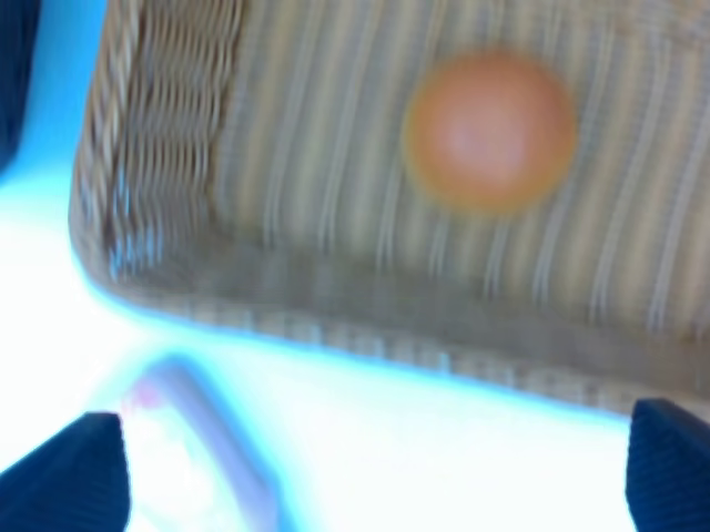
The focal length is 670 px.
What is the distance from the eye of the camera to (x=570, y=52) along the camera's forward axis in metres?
0.279

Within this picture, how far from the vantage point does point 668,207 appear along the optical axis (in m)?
0.283

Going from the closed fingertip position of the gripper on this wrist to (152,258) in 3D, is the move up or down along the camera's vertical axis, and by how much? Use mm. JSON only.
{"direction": "up", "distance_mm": 35}

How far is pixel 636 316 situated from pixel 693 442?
0.204 metres

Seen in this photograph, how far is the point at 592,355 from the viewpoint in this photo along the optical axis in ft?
0.845

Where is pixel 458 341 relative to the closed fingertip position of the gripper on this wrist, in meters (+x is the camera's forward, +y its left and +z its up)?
(0.126, -0.035, 0.004)

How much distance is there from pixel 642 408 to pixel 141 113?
19.3 cm

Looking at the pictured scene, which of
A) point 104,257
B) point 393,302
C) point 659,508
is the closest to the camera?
point 659,508

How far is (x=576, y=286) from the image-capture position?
11.31 inches

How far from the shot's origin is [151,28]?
0.233 meters

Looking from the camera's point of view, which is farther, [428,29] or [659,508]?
[428,29]

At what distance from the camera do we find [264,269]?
0.874 ft

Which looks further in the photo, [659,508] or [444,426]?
[444,426]

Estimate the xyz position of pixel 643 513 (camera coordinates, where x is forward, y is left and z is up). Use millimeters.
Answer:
(114, -49, -41)

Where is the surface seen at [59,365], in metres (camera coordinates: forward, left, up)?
(0.294, 0.128, -0.041)

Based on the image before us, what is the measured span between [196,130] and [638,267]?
0.193 m

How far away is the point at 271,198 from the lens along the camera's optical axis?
11.22 inches

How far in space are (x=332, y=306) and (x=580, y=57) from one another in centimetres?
14.7

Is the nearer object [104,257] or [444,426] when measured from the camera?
[104,257]

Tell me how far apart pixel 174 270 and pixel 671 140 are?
20.9cm

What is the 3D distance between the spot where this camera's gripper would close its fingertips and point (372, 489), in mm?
192

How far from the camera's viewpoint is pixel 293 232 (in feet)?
0.939

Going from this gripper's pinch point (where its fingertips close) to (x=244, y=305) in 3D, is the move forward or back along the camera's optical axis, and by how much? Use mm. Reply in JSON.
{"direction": "forward", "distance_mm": 119}

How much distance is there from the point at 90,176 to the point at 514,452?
0.210 metres

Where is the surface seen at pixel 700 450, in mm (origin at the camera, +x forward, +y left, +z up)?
(96, -50, -26)

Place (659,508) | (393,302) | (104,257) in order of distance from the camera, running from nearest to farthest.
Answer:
(659,508) < (104,257) < (393,302)

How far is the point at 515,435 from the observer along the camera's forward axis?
0.300m
